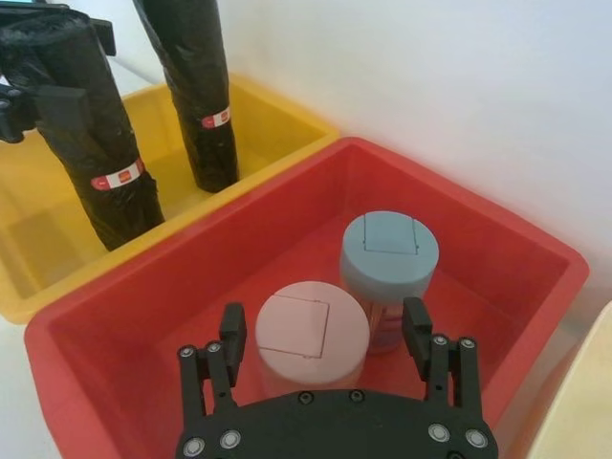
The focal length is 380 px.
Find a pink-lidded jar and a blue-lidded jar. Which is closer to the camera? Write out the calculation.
Pink-lidded jar: at (312, 335), depth ≈ 15.7 cm
Blue-lidded jar: at (389, 247), depth ≈ 19.4 cm
Depths: 15.7 < 19.4
Answer: pink-lidded jar
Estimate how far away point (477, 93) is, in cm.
22.4
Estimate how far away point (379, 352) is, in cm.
23.1
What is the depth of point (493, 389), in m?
0.157
